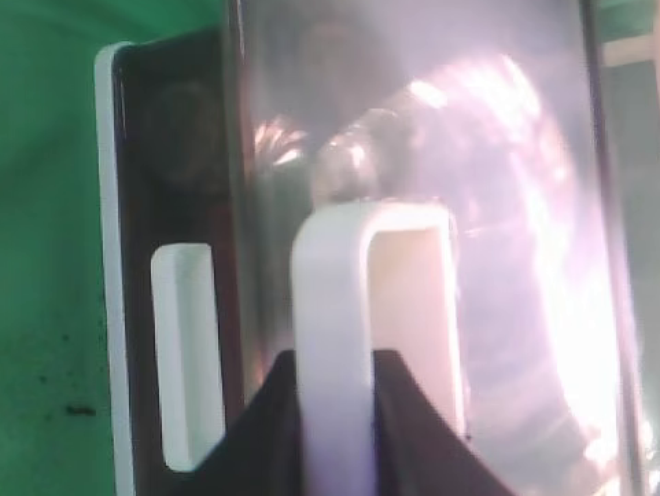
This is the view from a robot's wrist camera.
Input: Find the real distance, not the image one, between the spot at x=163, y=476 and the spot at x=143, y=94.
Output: They're about 199 mm apart.
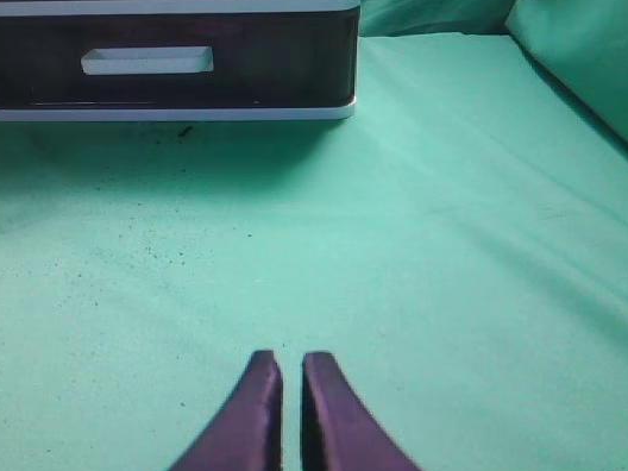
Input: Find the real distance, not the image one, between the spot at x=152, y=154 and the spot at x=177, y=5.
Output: They're about 117 mm apart.
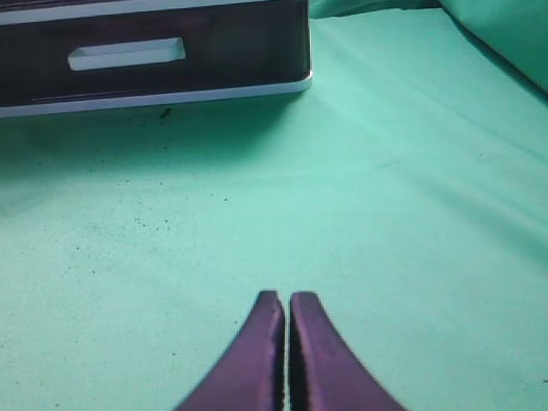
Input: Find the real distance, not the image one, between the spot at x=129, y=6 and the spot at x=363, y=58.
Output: They're about 244 mm apart.
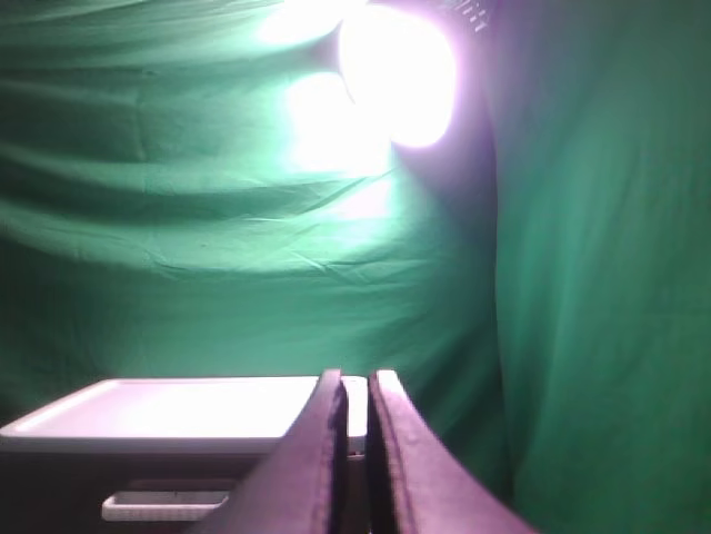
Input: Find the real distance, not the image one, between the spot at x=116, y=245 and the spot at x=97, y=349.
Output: They're about 133 mm apart.
